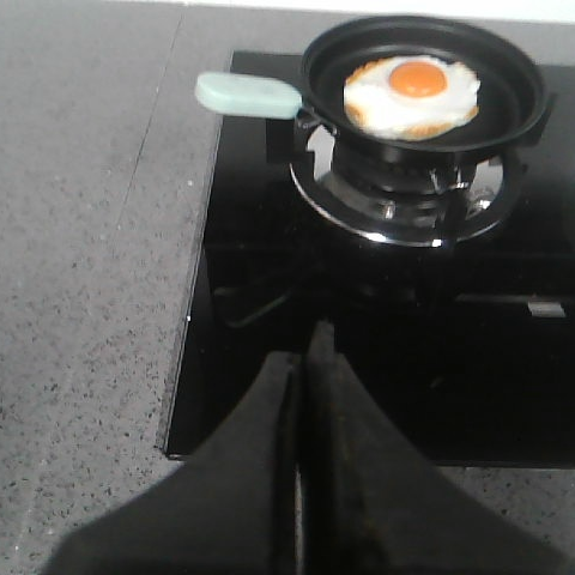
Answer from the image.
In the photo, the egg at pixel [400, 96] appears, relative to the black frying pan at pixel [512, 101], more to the left.
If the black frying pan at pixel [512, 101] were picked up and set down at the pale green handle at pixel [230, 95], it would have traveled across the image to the left.
